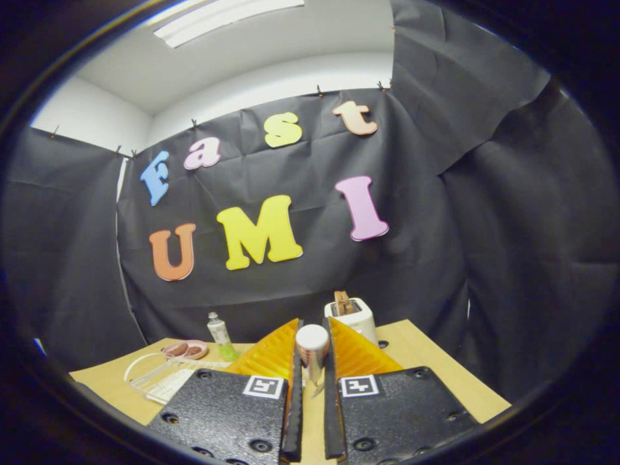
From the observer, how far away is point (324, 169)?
0.925 meters

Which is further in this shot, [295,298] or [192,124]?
[192,124]

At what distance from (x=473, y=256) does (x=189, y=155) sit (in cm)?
155.6

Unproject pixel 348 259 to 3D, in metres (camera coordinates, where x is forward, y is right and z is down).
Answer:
(0.839, 0.156, 0.124)

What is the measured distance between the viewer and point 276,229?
887 millimetres

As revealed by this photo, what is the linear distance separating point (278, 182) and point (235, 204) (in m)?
0.225

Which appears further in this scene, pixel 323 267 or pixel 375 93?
pixel 375 93

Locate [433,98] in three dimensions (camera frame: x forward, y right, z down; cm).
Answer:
(58.4, 52.0, -66.5)

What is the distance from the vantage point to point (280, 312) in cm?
81.7

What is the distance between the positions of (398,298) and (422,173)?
0.669 meters

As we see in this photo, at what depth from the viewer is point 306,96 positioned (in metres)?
1.019

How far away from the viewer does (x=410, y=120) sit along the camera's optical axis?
869 mm

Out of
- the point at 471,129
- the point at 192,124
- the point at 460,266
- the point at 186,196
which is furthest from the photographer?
the point at 192,124

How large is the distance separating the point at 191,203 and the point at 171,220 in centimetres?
15.4

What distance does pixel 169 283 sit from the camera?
85.2 cm

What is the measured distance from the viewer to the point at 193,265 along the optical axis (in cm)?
87.1

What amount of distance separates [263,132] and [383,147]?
0.622m

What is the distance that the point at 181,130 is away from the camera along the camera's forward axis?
106.5cm

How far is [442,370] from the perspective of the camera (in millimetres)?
292

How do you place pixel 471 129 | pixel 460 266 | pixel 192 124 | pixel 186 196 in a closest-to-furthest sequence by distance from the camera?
1. pixel 471 129
2. pixel 460 266
3. pixel 186 196
4. pixel 192 124

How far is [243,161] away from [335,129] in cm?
50.4

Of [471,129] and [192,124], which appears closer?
[471,129]

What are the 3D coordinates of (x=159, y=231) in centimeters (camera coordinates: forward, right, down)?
(90.5, -80.1, -0.9)
